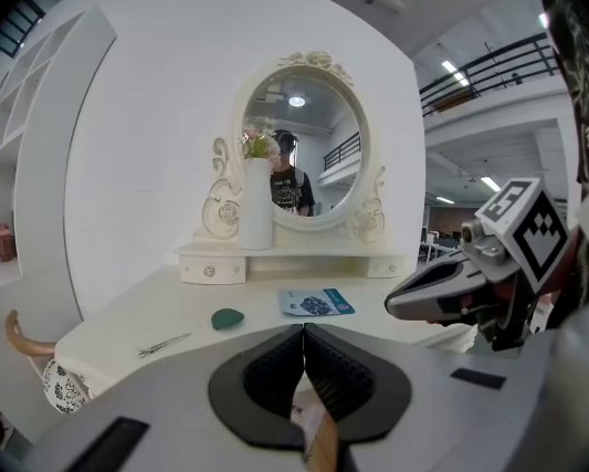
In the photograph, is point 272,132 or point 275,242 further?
point 275,242

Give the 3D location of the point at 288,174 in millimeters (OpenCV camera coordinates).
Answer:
(-19, -208, 545)

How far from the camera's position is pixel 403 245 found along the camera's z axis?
68.7 centimetres

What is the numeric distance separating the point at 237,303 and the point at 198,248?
0.655 feet

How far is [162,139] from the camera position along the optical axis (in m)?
0.436

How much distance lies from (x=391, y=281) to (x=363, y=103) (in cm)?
69.3

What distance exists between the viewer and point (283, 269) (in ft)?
1.803

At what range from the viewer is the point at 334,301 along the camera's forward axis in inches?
13.73

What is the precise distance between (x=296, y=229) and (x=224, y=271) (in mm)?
256

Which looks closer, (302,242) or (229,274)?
(229,274)

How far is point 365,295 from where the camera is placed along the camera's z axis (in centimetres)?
38.6

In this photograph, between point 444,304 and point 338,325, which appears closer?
point 444,304

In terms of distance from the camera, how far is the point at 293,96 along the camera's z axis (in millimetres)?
515

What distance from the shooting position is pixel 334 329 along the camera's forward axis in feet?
0.288

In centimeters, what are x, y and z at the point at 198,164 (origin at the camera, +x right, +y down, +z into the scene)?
(-29.9, -22.6, 46.5)

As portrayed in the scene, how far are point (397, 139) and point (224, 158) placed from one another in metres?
0.710

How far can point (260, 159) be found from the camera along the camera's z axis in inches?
15.96

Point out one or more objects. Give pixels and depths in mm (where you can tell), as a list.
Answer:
- hairpin [158,346]
- packet [315,302]: 339 mm
